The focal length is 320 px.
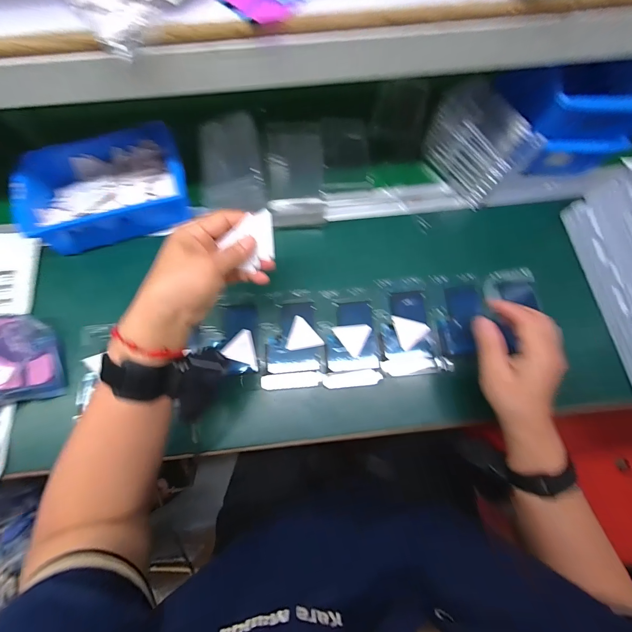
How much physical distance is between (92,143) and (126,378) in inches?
14.64

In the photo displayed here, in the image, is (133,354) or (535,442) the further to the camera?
(535,442)

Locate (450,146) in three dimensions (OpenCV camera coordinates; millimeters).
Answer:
(190, -238, 449)

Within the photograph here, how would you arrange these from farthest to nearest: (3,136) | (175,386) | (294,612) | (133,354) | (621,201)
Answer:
(3,136) → (621,201) → (175,386) → (133,354) → (294,612)

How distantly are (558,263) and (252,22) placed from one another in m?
0.498

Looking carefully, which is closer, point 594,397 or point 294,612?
point 294,612

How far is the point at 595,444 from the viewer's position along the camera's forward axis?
687mm

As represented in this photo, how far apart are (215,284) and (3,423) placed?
34.0 cm

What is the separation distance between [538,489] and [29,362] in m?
0.573

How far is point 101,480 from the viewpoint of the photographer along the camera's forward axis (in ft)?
0.850

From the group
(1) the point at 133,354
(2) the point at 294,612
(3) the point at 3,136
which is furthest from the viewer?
(3) the point at 3,136

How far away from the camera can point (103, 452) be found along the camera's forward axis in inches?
10.30

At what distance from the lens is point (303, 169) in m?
0.453

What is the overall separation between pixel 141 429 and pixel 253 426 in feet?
0.501

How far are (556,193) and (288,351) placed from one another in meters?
0.477

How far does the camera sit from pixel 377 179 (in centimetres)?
47.9

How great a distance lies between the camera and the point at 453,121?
43.3 cm

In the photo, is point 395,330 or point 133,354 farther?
point 395,330

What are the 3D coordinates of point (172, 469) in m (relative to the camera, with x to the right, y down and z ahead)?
(-0.434, 0.463, 0.966)

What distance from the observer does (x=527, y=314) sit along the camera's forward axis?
1.059 feet

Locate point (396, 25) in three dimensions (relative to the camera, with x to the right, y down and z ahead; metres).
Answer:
(0.069, -0.250, 0.274)

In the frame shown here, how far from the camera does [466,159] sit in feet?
1.443

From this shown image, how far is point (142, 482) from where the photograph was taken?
0.927 ft
